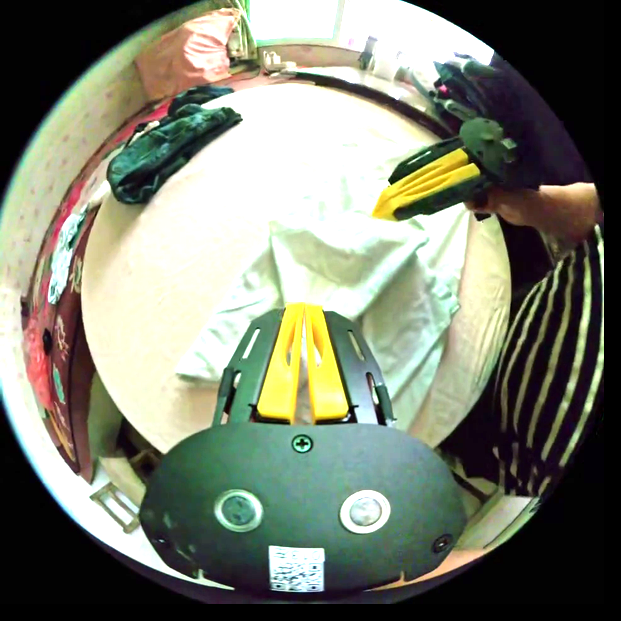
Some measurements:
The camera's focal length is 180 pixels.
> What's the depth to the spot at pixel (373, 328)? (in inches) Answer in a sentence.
Looking through the camera, the spot at pixel (373, 328) is about 7 inches away.
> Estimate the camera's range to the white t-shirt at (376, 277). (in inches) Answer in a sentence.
From the look of it, the white t-shirt at (376, 277) is 7 inches from the camera.
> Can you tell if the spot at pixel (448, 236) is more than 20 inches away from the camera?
No
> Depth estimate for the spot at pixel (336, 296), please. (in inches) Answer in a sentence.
The spot at pixel (336, 296) has a depth from the camera of 7 inches.
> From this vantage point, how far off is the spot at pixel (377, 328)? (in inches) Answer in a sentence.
The distance from the camera to the spot at pixel (377, 328) is 7 inches.
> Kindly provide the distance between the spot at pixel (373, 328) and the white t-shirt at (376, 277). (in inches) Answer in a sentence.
The real-world distance between the spot at pixel (373, 328) and the white t-shirt at (376, 277) is approximately 2 inches.
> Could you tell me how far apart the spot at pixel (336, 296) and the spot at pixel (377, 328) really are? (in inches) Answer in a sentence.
Measured in 3D, the distance from the spot at pixel (336, 296) to the spot at pixel (377, 328) is 2 inches.
